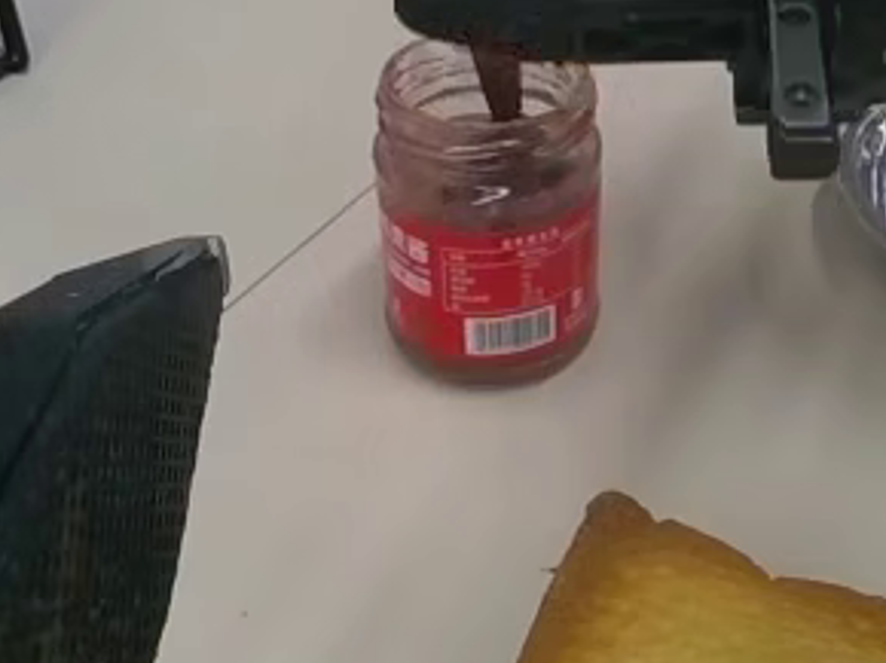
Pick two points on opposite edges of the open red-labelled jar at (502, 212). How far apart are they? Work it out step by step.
True size ≈ 5.6 cm
Edge pixels: (380, 212), (600, 212)
Apparent size = 600 - 380 = 220 px
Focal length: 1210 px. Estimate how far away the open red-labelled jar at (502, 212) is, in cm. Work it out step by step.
Distance = focal length * true size / apparent size = 1210 * 5.6 / 220 = 30.8 cm
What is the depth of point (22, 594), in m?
0.063
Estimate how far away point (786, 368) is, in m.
0.331
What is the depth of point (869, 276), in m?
0.366
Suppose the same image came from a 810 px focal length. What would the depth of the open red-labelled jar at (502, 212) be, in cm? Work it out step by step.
Distance = focal length * true size / apparent size = 810 * 5.6 / 220 = 20.6 cm
